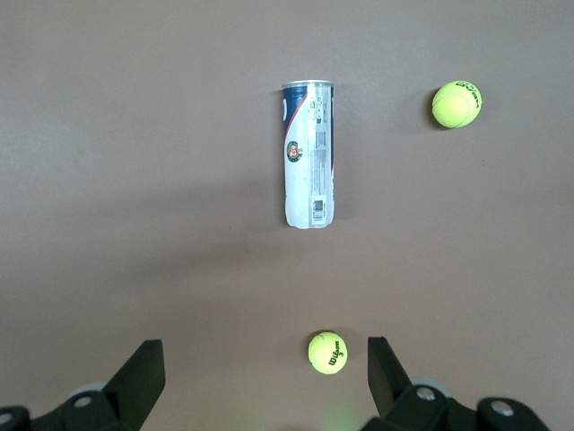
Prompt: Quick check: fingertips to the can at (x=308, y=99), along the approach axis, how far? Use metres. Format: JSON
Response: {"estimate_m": 0.325}

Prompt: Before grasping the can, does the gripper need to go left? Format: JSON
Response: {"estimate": false}

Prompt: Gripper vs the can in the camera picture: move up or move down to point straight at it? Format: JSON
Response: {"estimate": "up"}

